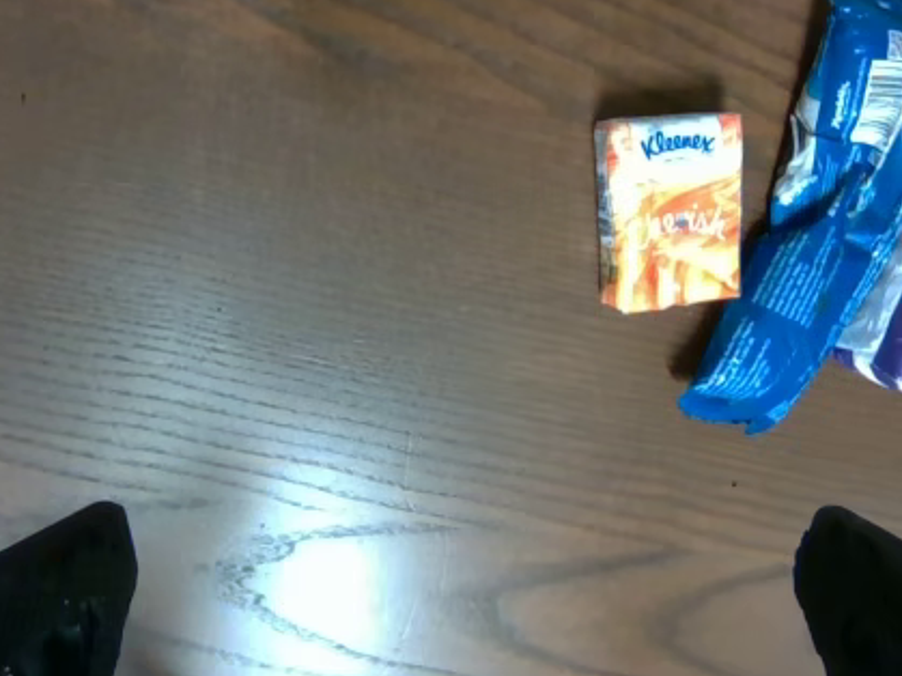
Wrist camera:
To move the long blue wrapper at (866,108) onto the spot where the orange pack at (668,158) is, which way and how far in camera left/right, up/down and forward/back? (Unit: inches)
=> 3.2 left, 0.8 down, 0.4 back
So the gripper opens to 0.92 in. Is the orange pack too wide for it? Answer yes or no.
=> Yes.
